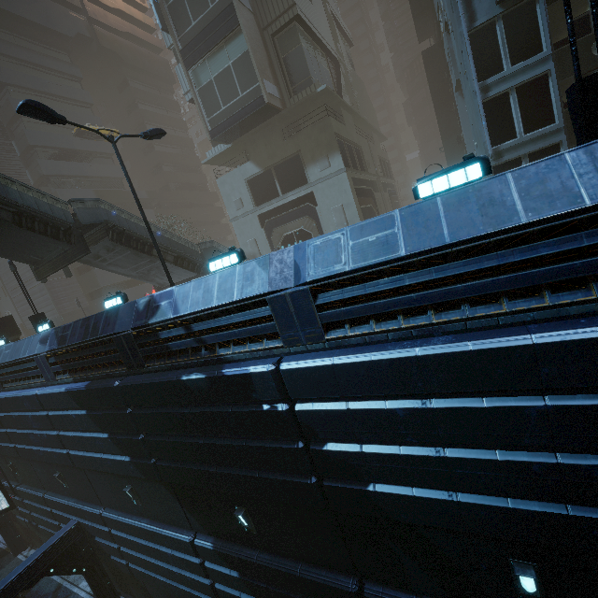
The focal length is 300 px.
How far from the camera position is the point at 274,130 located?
24453mm

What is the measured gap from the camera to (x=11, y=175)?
101ft

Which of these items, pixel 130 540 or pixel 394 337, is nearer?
pixel 394 337

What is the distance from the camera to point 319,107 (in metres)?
22.5

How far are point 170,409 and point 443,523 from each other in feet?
22.7

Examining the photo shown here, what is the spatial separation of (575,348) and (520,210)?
194cm

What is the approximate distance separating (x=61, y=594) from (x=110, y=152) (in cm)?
4164

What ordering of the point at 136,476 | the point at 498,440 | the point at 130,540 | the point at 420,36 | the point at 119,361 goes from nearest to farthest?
1. the point at 498,440
2. the point at 119,361
3. the point at 136,476
4. the point at 130,540
5. the point at 420,36

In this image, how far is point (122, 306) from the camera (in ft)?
31.4

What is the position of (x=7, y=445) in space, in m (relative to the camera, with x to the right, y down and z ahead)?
(-15.72, 7.87, 16.09)

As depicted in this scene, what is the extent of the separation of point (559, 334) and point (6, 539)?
110ft

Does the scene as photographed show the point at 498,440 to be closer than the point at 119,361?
Yes

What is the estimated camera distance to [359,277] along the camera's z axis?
5.27 meters

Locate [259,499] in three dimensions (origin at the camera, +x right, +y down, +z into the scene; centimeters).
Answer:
(-107, 541, 807)

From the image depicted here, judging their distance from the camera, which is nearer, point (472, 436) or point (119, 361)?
point (472, 436)

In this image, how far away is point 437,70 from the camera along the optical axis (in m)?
27.5

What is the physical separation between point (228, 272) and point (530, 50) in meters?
16.8

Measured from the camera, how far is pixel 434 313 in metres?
4.90

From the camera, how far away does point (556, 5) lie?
13.4 m

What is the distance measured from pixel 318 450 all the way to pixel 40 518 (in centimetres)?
2157

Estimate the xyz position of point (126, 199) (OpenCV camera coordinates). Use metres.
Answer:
(-21.42, -12.37, 37.16)

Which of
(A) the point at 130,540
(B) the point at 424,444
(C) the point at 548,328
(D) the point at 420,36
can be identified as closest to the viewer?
(C) the point at 548,328

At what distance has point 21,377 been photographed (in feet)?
45.8
